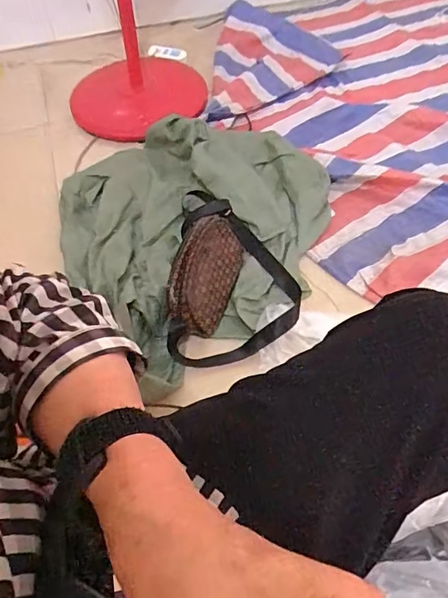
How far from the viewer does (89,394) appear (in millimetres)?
257

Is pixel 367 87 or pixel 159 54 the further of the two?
pixel 159 54

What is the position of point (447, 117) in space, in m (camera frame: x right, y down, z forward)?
(0.610, -0.496, 1.236)

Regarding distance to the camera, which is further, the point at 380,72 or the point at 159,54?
the point at 159,54

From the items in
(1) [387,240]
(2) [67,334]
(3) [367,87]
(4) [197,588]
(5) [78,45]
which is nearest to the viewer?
(4) [197,588]

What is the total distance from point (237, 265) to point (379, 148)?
0.570 meters

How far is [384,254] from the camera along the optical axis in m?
0.991

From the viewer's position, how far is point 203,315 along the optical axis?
88.5 cm

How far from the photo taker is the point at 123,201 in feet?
3.858

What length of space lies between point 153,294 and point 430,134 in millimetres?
880

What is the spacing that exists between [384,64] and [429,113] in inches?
12.13

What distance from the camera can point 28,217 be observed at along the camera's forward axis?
184.0 cm

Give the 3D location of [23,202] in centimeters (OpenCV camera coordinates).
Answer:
(-79.5, -38.2, 179.7)

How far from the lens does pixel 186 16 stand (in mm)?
1816

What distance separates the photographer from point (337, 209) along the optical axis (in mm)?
1094

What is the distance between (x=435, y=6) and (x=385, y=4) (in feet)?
0.604

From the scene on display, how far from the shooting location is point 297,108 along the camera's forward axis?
1320 millimetres

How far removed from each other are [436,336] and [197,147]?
861 mm

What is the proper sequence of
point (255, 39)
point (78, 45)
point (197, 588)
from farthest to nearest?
1. point (78, 45)
2. point (255, 39)
3. point (197, 588)

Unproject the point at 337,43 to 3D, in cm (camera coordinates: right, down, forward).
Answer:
(39.5, -89.2, 156.8)

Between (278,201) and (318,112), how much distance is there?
14.75 inches

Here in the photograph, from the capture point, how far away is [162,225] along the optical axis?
3.579ft

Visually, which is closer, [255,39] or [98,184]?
[98,184]
